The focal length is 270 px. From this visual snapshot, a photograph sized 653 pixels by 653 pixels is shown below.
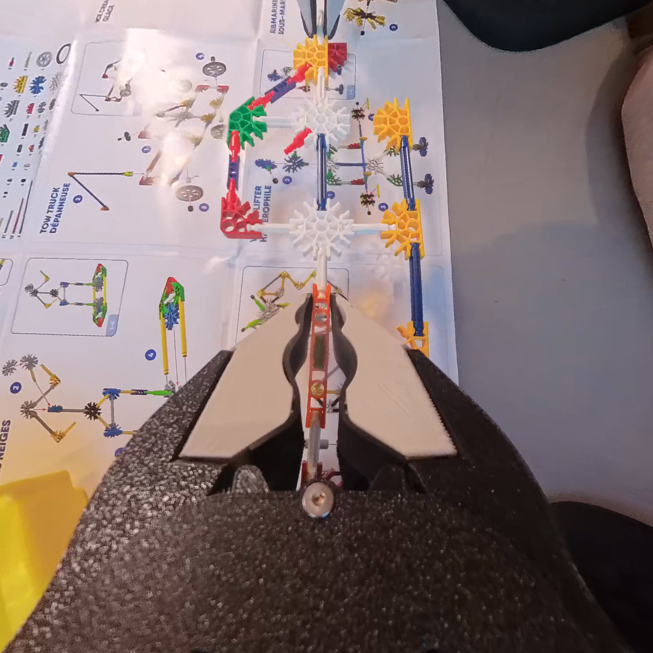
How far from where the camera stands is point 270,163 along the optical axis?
0.656 feet

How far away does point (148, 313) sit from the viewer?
17.6 centimetres

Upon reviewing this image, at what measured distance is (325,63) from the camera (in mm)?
183

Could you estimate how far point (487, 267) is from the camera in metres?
0.18

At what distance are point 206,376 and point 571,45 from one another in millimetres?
360

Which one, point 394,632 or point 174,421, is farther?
point 174,421

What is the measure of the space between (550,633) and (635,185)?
27.3 centimetres

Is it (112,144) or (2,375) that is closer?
(2,375)

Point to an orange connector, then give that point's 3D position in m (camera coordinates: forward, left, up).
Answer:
(319,353), at (0.139, 0.003, -0.014)

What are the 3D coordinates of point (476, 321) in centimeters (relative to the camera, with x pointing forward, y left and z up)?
(17.5, -9.6, 0.3)

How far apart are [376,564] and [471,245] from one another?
0.19m

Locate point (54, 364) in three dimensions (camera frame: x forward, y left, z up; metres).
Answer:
(0.169, 0.168, -0.024)

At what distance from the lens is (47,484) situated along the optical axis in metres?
0.12

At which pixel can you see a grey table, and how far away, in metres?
(530,212), 0.191 metres

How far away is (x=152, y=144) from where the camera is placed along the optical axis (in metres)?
0.20

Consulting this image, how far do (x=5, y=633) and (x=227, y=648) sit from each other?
0.15 metres

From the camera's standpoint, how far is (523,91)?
211mm

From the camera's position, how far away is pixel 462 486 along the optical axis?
0.06 meters

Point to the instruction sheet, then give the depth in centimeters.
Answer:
(141, 229), 18.8 centimeters

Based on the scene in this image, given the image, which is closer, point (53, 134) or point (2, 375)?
point (2, 375)

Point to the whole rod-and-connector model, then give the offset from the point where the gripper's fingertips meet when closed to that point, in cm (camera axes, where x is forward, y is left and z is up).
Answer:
[319,169], offset (1.5, 0.4, 8.1)

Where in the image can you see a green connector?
[245, 121]
